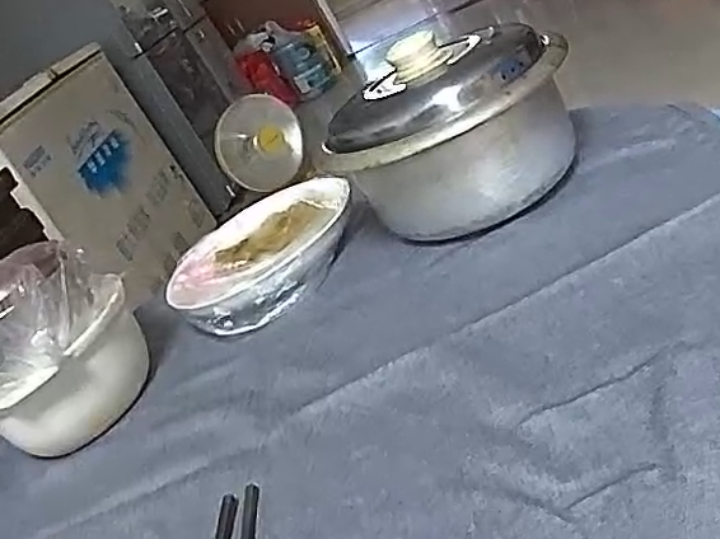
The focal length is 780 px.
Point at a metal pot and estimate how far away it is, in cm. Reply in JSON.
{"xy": [462, 136], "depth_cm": 52.5}
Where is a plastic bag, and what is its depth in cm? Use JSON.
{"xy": [10, 326], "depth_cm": 58.6}
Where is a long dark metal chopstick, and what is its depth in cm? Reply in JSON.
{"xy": [251, 498], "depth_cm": 46.2}
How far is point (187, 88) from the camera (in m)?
3.142
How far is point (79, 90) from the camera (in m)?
2.256
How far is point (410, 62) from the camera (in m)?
0.565
